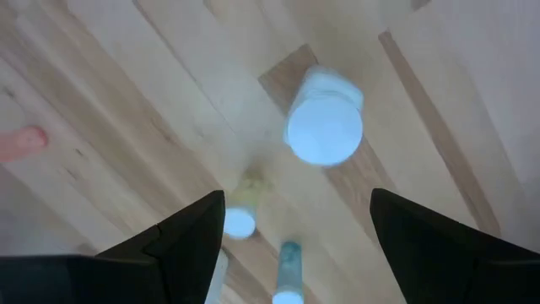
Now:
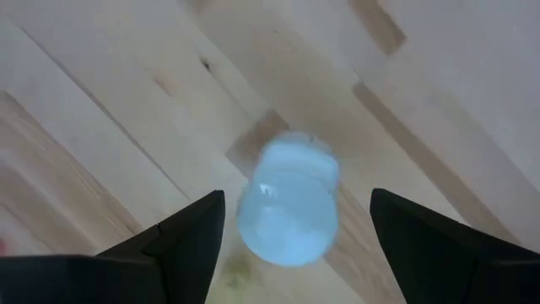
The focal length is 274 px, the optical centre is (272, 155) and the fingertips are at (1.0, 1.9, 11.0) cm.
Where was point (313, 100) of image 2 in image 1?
[343, 41]
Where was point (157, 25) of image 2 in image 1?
out of view
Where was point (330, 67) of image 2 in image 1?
[363, 14]
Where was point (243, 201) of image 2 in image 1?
[291, 115]
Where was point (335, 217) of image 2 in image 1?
[360, 135]
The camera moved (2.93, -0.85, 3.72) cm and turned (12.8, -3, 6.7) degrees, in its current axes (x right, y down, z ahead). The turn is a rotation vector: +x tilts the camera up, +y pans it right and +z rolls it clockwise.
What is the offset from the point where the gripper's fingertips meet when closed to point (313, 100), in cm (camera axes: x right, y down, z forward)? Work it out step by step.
In image 1: (343, 41)
Lens distortion: small
With the camera's turn undone = (343, 41) rotated by (-12.8, 3, -6.7) degrees = (344, 99)
Disparity in x = 344 - 313 = 31 px
Pixels from centre = 344 - 272 = 72 px
Depth = (focal length * move right - pixels from centre * move ahead) / disparity = (274 * 2.93 - 72 * 3.72) / 31 = (802.82 - 267.84) / 31 = 534.98 / 31 = 17.3 cm
Right of the camera = (x - centre x) * depth / focal length = (313 - 272) * 17.3 / 274 = 2.6 cm
Down from the camera = (y - centre y) * depth / focal length = (100 - 155) * 17.3 / 274 = -3.5 cm
From the fingertips = (right, down, depth) - fingertips = (2.6, -3.5, 17.3) - (1.0, 1.9, 11.0) = (1.6, -5.4, 6.3) cm
Would the fingertips close on that exact spot? no
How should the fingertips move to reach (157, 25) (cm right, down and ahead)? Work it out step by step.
In image 1: out of view, so can't triangulate
Depth ~ 17.7 cm
Right of the camera = (x - centre x) * depth / focal length = (157 - 272) * 17.7 / 274 = -7.4 cm
Down from the camera = (y - centre y) * depth / focal length = (25 - 155) * 17.7 / 274 = -8.4 cm
From the fingertips = (right, down, depth) - fingertips = (-7.4, -8.4, 17.7) - (1.0, 1.9, 11.0) = (-8.4, -10.3, 6.7) cm
Would the fingertips close on that exact spot? no
